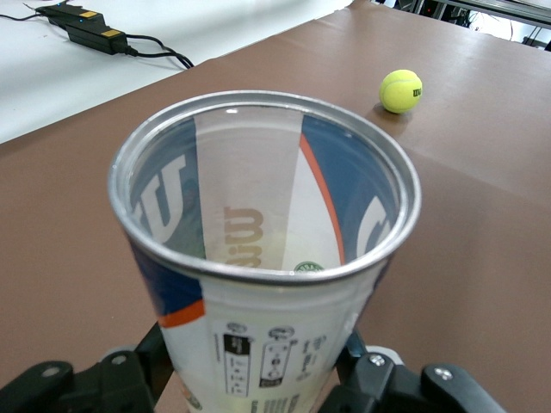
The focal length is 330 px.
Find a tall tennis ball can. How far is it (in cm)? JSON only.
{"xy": [267, 206], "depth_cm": 15.7}
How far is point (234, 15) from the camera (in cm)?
86.3
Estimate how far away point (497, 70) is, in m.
0.774
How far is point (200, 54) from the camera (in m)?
0.662
